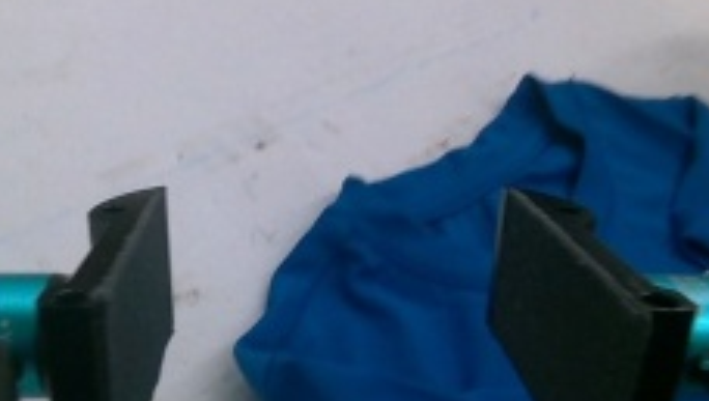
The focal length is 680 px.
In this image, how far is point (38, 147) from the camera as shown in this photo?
0.202m

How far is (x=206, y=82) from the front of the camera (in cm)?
25.1

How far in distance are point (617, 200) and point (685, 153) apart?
0.197 ft

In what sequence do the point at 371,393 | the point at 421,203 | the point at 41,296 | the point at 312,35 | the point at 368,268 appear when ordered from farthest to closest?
the point at 312,35 → the point at 421,203 → the point at 368,268 → the point at 371,393 → the point at 41,296

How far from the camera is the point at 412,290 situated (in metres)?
0.206

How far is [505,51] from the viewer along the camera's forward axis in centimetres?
34.4

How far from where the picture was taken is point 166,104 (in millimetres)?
235

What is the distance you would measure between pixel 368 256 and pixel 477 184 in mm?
68

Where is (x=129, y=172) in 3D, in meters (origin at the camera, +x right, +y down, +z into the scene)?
(-0.071, -0.009, 0.206)

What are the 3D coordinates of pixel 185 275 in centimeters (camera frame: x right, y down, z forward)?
(-4.8, 2.1, 18.7)

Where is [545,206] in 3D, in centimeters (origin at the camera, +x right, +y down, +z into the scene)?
(2.8, 0.1, 10.3)

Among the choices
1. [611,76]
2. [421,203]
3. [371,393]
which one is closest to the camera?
[371,393]

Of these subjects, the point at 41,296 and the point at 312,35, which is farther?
the point at 312,35

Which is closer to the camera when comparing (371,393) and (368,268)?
(371,393)

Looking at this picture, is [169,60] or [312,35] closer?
[169,60]

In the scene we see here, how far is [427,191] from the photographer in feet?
0.789

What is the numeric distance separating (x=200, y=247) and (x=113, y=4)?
0.128 meters

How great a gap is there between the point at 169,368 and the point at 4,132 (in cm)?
9.7

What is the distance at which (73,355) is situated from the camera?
0.071m

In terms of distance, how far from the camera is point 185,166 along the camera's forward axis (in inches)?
8.55

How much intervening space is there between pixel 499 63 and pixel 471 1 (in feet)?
0.187

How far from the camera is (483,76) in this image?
0.320m

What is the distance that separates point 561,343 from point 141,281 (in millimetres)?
56
